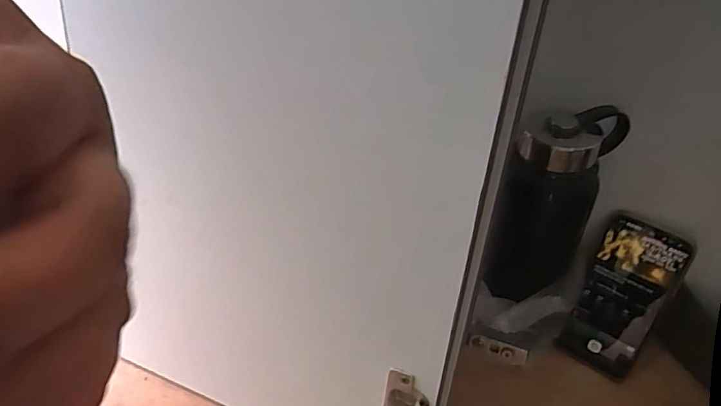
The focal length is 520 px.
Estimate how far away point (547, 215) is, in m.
0.442
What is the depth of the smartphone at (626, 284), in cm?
52.4
